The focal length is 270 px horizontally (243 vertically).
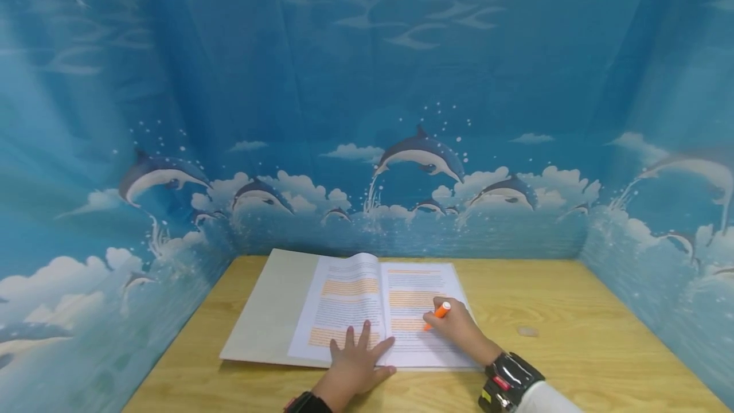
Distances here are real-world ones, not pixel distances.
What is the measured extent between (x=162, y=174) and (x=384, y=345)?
0.587m

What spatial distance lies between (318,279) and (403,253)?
25.2 centimetres

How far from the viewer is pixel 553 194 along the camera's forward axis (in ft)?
2.045

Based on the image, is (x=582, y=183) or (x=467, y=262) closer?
(x=582, y=183)

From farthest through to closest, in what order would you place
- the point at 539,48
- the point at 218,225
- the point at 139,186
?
1. the point at 218,225
2. the point at 139,186
3. the point at 539,48

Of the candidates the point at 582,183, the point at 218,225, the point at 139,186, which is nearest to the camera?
the point at 139,186

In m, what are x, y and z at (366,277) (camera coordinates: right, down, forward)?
(-0.004, 0.194, 0.670)

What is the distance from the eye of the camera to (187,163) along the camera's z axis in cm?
59.2

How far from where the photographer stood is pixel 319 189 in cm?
63.9

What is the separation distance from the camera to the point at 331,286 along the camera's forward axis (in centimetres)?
65.6

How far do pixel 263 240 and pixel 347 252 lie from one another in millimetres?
239

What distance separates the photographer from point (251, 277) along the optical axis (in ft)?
2.491

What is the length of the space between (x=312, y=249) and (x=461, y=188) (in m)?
0.444

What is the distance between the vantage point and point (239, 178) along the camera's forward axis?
0.628 m

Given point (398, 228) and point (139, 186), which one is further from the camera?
point (398, 228)

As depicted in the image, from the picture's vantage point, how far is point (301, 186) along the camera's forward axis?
64.0 cm

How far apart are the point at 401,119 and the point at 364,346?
1.621 ft

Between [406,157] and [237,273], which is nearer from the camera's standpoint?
[406,157]

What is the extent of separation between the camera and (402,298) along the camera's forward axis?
655 millimetres

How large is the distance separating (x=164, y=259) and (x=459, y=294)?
658mm

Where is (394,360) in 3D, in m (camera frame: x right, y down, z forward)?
(0.050, 0.323, 0.517)

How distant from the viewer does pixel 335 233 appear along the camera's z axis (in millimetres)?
731

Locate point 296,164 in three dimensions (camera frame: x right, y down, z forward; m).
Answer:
(-0.160, -0.104, 0.609)
